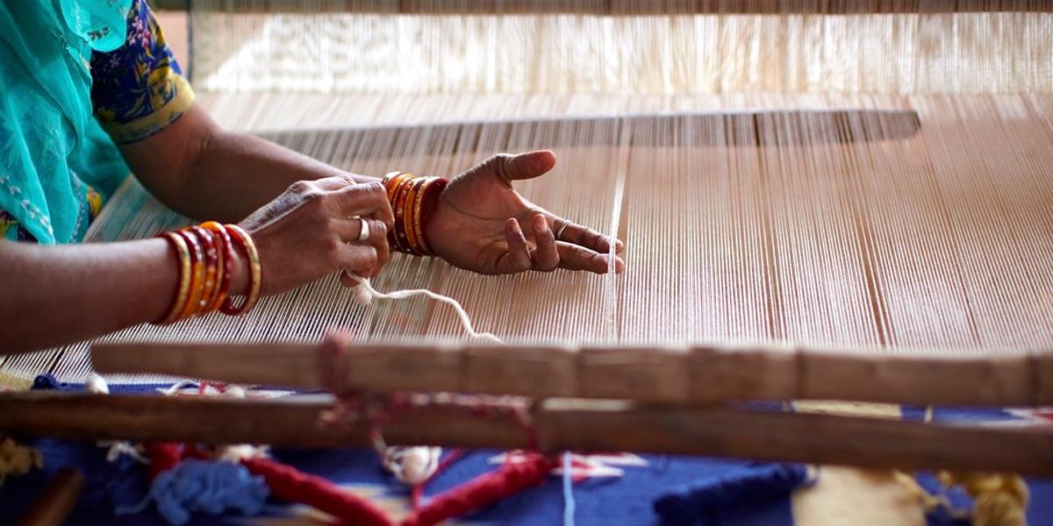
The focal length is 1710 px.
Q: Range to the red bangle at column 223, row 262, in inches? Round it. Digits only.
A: 52
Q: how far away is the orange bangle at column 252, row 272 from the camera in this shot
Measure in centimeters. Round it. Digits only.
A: 135
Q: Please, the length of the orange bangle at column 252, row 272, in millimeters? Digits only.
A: 64
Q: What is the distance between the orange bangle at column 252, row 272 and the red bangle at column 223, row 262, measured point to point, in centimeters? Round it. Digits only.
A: 3
